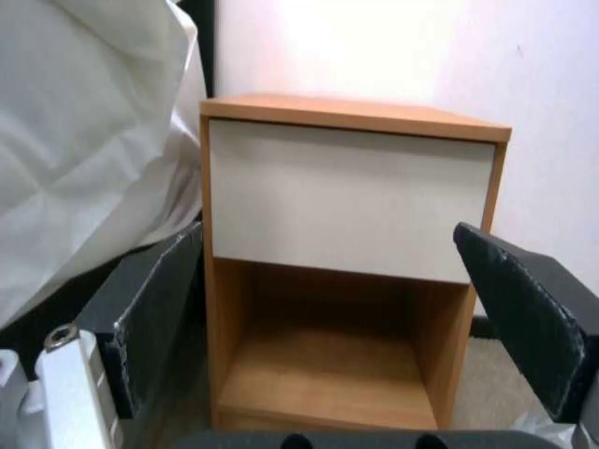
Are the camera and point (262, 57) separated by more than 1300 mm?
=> no
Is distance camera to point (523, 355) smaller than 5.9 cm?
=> no
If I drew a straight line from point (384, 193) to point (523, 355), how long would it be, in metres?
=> Somewhere around 0.314 m.
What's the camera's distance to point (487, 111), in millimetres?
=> It's 676 mm away.
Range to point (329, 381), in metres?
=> About 0.563 m from the camera.
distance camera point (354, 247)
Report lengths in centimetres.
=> 41.6 cm from the camera.
